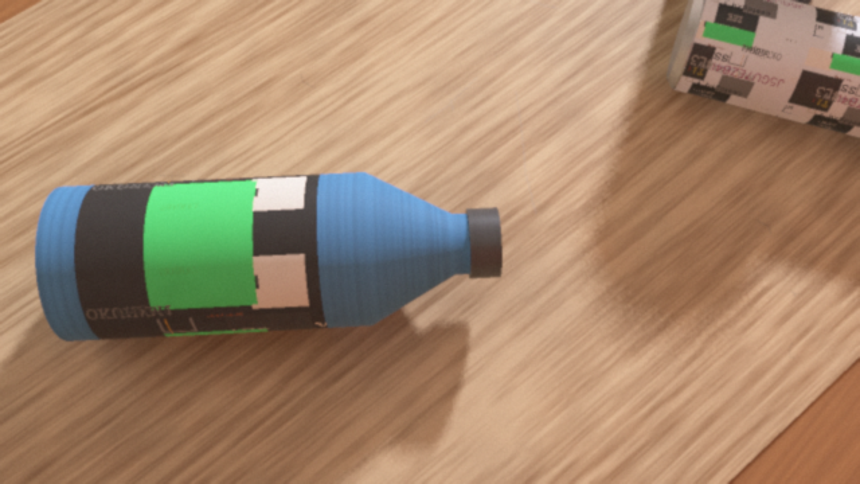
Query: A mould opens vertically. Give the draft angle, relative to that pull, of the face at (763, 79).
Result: 25°
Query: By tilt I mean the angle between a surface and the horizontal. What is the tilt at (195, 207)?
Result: 13°
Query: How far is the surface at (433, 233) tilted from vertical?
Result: 60°
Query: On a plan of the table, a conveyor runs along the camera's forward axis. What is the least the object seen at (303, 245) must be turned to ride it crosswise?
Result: 3°
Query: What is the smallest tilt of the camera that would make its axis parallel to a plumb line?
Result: 25°
